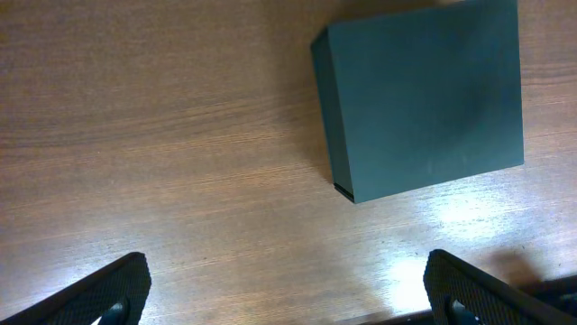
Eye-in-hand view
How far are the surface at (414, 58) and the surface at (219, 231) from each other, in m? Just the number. 0.305
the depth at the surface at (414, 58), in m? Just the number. 0.294
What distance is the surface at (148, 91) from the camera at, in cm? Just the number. 34.4
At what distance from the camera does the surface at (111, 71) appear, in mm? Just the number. 336
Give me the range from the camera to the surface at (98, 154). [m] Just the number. 0.348
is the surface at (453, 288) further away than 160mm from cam Nope
